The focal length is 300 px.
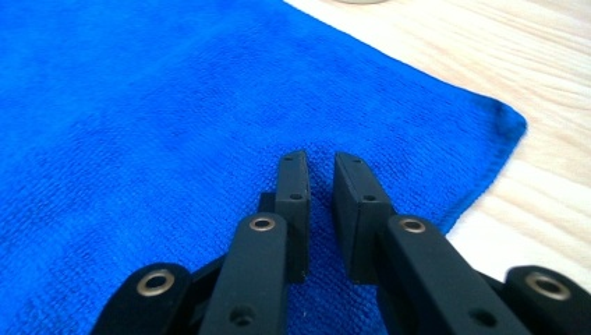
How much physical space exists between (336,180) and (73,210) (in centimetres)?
8.3

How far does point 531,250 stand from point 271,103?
0.110 meters

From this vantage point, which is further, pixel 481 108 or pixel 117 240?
pixel 481 108

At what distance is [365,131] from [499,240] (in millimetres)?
62

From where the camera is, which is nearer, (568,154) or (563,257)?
(563,257)

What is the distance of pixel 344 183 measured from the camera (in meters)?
0.083

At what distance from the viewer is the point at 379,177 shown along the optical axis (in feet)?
0.332

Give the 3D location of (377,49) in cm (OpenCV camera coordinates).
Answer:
(4.0, -5.8, 14.9)

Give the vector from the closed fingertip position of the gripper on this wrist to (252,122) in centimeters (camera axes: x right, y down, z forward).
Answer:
(-2.5, -2.4, 0.4)

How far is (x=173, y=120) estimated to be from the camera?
0.116 meters

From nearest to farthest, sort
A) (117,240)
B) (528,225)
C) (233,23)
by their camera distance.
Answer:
(117,240) < (528,225) < (233,23)

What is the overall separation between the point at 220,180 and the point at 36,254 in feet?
0.184

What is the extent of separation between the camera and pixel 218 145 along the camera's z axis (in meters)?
0.109

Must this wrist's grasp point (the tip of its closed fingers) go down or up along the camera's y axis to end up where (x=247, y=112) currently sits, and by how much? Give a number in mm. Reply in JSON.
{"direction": "up", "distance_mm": 28}

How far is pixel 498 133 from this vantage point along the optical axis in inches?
4.35

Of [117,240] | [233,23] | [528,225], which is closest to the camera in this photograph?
[117,240]

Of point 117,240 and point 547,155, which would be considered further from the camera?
point 547,155

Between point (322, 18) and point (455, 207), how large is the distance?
0.415ft

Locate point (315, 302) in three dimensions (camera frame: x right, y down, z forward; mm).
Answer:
(6, 37, 83)

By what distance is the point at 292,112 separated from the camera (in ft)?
0.394

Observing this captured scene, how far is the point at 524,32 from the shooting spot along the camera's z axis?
0.168 m

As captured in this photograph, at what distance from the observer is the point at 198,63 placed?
0.444ft

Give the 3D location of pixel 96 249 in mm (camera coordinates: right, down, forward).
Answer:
(-58, 24, 89)

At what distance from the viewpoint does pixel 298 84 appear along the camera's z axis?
12.9 centimetres

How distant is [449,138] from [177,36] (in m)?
0.134

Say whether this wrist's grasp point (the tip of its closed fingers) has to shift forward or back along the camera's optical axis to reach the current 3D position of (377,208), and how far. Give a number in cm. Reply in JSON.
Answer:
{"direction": "back", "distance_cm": 4.0}

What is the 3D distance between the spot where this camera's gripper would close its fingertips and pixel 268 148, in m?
0.023
